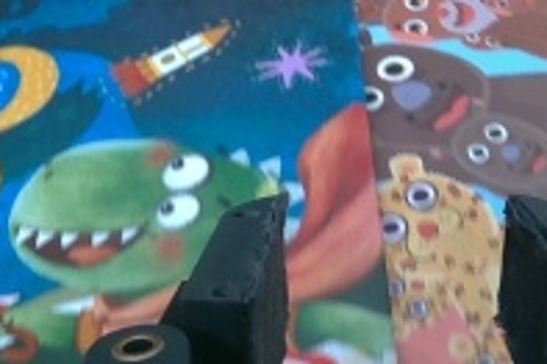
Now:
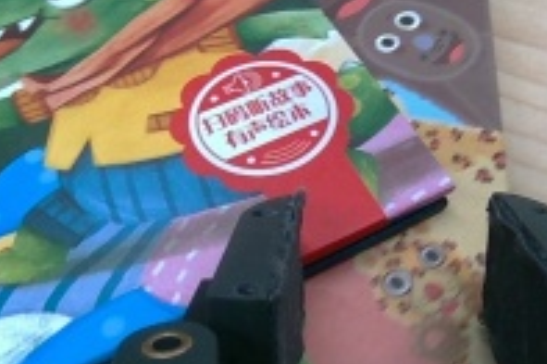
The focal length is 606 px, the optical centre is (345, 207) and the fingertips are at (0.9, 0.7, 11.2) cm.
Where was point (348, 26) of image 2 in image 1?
[443, 137]
